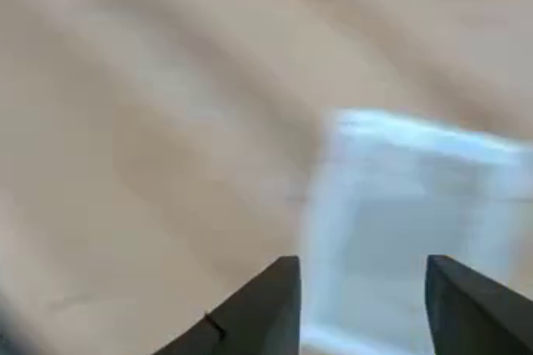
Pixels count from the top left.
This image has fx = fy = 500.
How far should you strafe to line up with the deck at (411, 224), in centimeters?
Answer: right 3 centimeters
